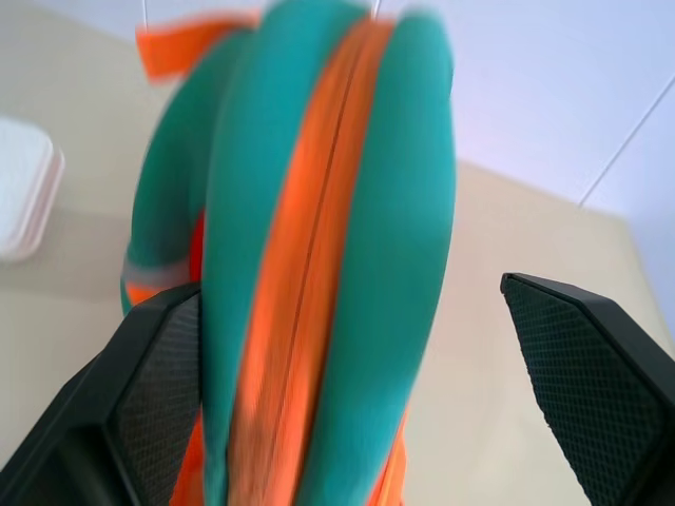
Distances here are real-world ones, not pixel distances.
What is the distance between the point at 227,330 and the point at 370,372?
29 millimetres

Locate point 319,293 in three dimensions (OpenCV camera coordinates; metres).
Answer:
(-0.003, 0.008, 0.080)

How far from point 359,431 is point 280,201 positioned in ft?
0.155

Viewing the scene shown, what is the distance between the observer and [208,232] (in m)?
0.086

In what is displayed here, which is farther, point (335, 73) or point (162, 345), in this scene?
point (335, 73)

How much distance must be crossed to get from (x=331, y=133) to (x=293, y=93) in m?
0.013

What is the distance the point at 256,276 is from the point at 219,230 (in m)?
0.012

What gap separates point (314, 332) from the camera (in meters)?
0.080

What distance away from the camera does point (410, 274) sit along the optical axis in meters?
0.079

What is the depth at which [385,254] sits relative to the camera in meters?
0.079

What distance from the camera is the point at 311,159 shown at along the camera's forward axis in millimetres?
86

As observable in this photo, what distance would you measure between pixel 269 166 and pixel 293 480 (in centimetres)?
6.4

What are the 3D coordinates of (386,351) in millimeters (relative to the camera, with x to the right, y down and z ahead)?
(10, 19, 78)

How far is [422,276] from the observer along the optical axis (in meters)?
0.080

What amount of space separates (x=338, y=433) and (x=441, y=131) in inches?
2.57

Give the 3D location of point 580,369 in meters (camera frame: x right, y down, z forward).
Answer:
(0.044, 0.021, 0.073)

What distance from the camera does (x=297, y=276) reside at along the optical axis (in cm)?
8.1

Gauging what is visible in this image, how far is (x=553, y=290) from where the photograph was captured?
0.082 m

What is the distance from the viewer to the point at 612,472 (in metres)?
0.066
